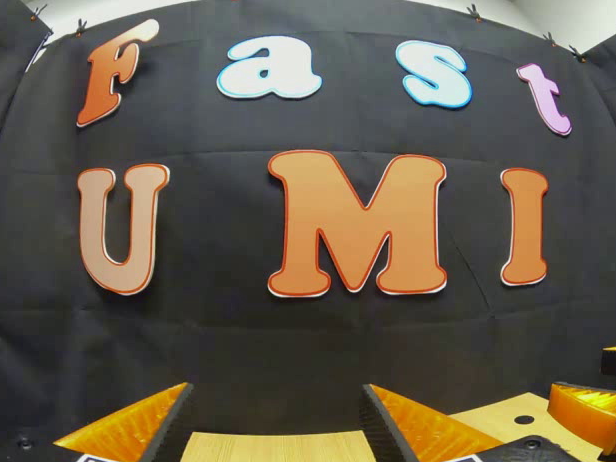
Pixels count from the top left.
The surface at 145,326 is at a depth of 448mm.
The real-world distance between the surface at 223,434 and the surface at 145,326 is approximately 272mm.
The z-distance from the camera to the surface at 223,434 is 457mm.
